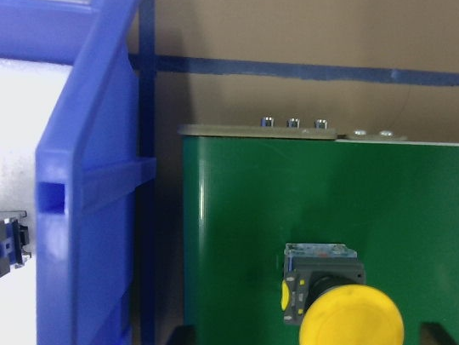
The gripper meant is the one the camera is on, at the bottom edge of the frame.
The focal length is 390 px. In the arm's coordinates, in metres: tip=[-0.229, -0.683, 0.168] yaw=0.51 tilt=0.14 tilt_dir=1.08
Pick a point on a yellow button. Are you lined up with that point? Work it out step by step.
Yellow button: pixel (352, 328)
Spot straight below the gripper: (304, 337)
Error right in the image ≈ 0.018 m
Error up in the image ≈ 0.005 m
Image right, in the arm's axes = (cos(yaw), sin(yaw)) = (cos(0.51), sin(0.51)) = (0.873, 0.488)
Image up, in the arm's axes = (-sin(yaw), cos(yaw)) = (-0.488, 0.873)
Move = error right × image right + error up × image up = 0.018 × (0.873, 0.488) + 0.005 × (-0.488, 0.873) = (0.013, 0.013) m
Target = tip + move = (-0.229, -0.683) + (0.013, 0.013) = (-0.216, -0.670) m
Distance to move = √(0.013² + 0.013²) = 0.018 m
Lined up (within 0.02 m)? 0.018 < 0.02, so yes
